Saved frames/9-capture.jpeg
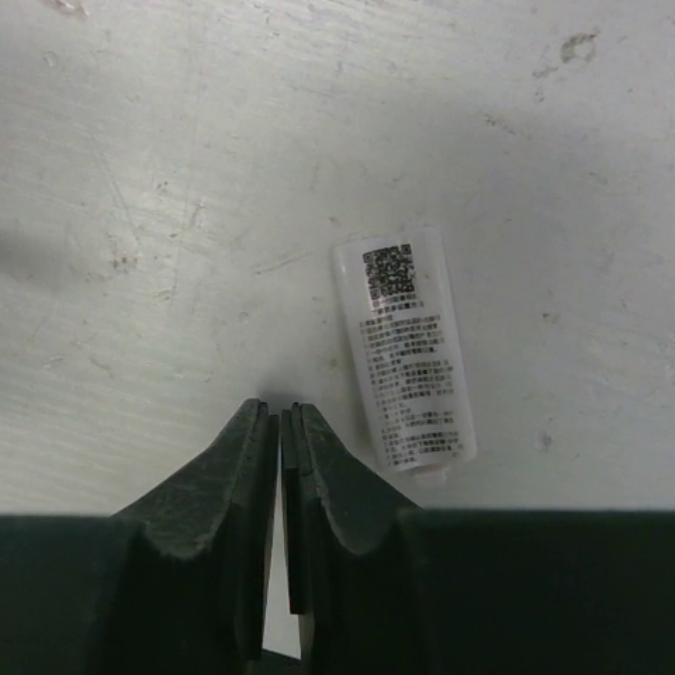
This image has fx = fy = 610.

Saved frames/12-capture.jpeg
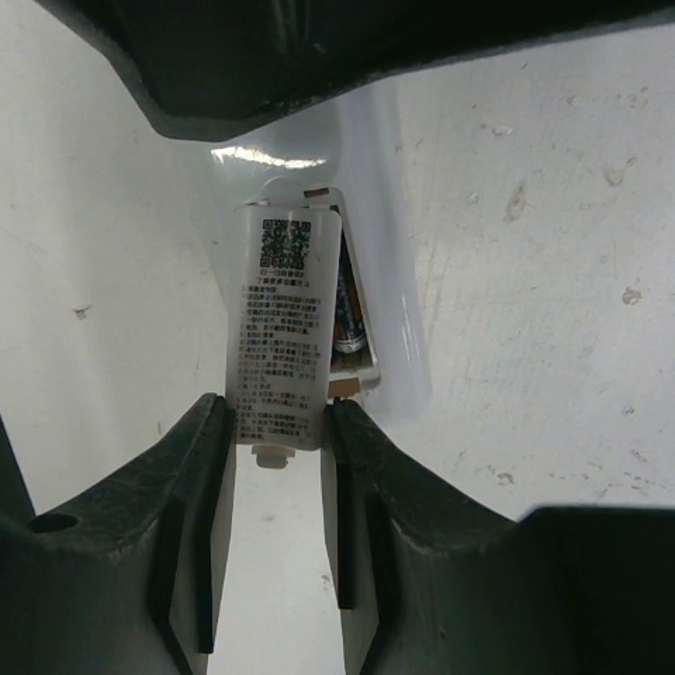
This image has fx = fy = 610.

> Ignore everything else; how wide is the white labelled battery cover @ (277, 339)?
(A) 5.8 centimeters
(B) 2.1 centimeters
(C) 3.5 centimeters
B
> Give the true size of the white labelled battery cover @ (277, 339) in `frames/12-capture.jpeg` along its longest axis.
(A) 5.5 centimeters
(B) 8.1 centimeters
A
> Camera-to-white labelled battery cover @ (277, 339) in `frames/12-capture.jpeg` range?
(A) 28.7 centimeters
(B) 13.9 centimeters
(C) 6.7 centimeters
B
